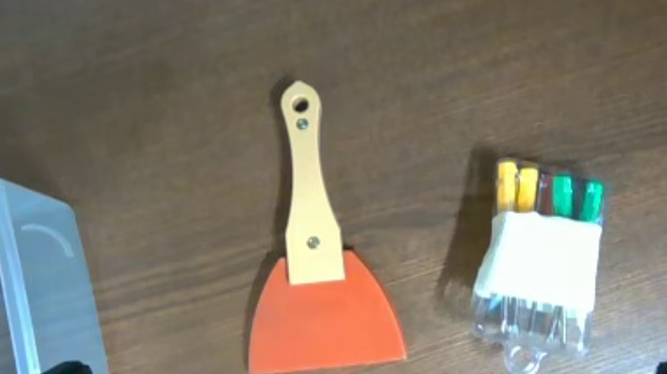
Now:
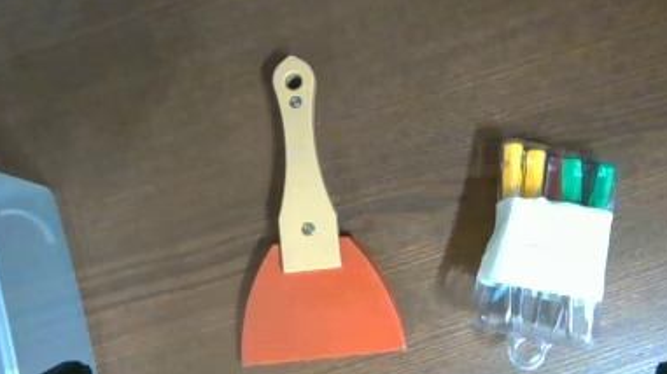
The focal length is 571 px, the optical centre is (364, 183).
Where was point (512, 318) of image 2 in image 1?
[507, 328]
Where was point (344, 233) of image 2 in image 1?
[347, 247]
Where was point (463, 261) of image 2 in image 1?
[460, 273]
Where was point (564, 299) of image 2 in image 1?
[557, 310]
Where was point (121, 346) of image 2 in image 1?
[134, 356]
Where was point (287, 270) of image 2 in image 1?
[293, 282]
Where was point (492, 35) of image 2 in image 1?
[486, 62]
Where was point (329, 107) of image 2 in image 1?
[334, 129]
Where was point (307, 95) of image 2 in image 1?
[313, 117]
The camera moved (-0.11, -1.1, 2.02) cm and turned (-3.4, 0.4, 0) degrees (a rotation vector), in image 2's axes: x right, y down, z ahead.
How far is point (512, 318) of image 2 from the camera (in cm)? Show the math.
In image 1: (507, 328)
Lens distortion: small
Without the rotation = (507, 328) rotated by (3.4, -0.4, 0) degrees = (501, 292)
Shift in y = 292 - 318 = -26 px
Pixels from centre = 292 - 183 = 109 px
Depth = (focal length * move down - pixels from centre * move ahead) / shift = (571 * (-1.1) - 109 * 2.02) / (-26) = (-628.1 - 220.18) / (-26) = -848.28 / (-26) = 32.6 cm
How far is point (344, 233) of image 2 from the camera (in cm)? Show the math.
In image 1: (347, 247)
Lens distortion: small
Without the rotation = (347, 247) rotated by (3.4, -0.4, 0) degrees = (343, 213)
Shift in y = 213 - 233 = -20 px
Pixels from centre = 213 - 183 = 30 px
Depth = (focal length * move down - pixels from centre * move ahead) / shift = (571 * (-1.1) - 30 * 2.02) / (-20) = (-628.1 - 60.6) / (-20) = -688.7 / (-20) = 34.4 cm
